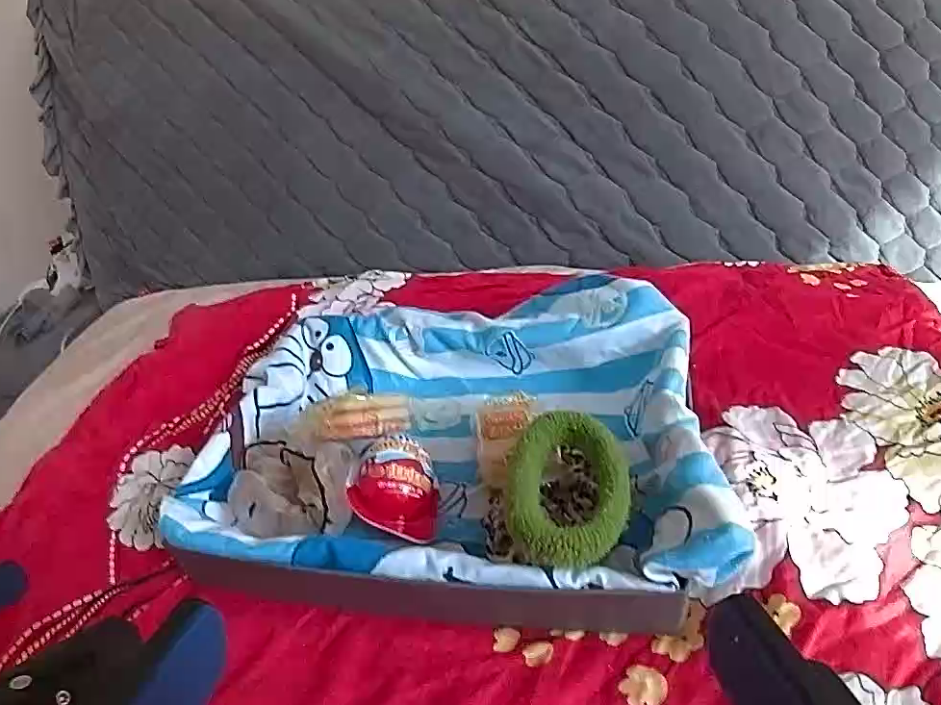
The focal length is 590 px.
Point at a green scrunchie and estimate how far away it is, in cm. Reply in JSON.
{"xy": [564, 429], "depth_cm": 30.3}
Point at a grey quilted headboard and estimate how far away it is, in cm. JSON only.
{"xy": [580, 30], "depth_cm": 49.8}
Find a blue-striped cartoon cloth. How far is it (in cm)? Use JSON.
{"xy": [601, 346], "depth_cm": 39.7}
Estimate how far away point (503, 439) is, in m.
0.329
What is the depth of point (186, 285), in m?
0.742
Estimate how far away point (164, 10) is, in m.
0.537
